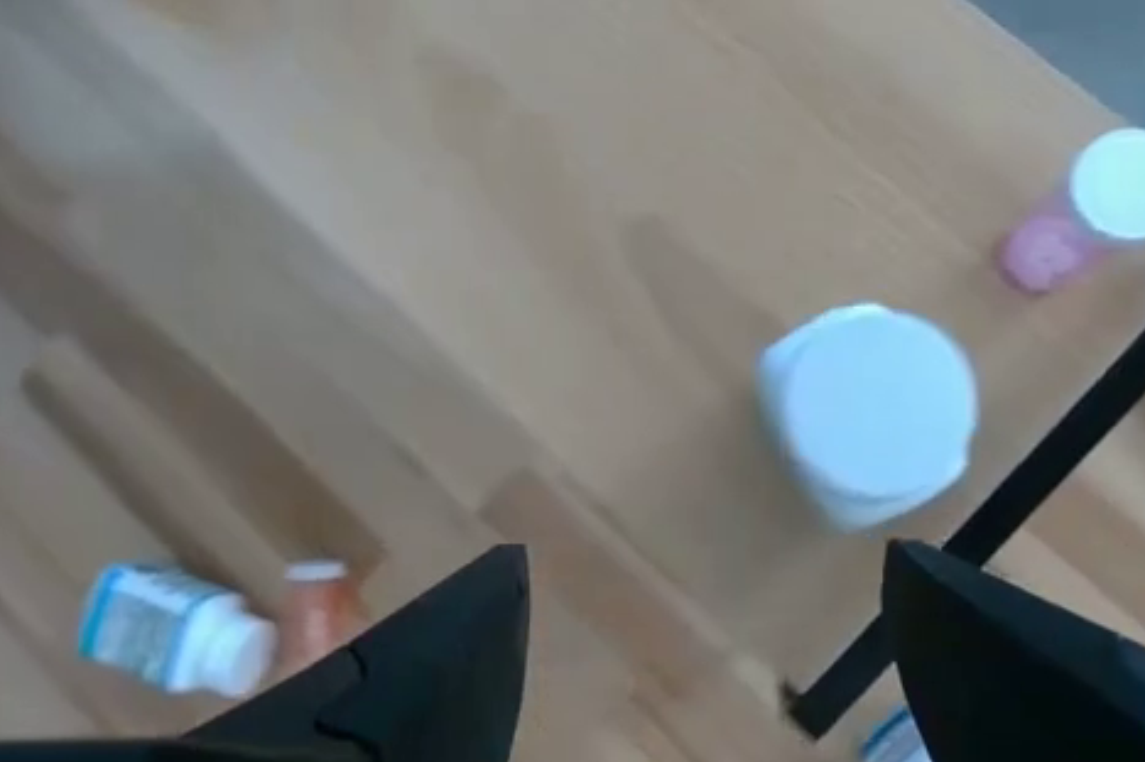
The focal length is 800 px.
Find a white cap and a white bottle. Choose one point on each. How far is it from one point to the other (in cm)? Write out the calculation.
White cap: pixel (1131, 177), depth ~ 18.1 cm
White bottle: pixel (172, 630), depth ~ 38.5 cm
Offset across the image ~ 37.5 cm
Depth offset = 38.5 - 18.1 = 20.4 cm
Straight-line distance = sqrt(offset across the image**2 + depth offset**2) = sqrt(37.5**2 + 20.4**2) = 42.7 cm
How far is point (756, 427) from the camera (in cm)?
25.0
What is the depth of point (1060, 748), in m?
0.069
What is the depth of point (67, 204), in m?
0.453
